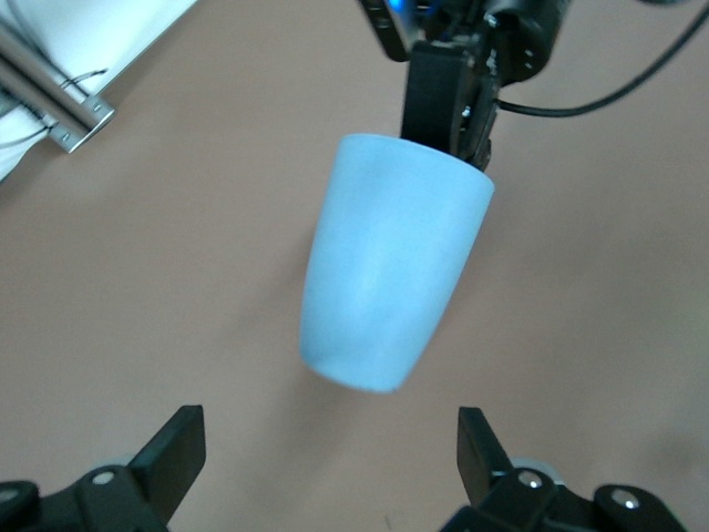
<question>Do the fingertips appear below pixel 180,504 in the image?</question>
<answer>No.</answer>
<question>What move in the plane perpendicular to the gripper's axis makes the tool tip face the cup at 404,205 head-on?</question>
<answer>Getting the TCP in line with the cup at 404,205 takes 37 mm right and 92 mm up.</answer>
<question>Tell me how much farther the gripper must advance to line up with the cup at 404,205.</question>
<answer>Moving straight along its axis, the tool tip reaches the level of the cup at 404,205 after 94 mm.</answer>
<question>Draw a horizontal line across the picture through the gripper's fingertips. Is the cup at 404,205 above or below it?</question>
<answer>The cup at 404,205 appears above the gripper's fingertips in the picture.</answer>
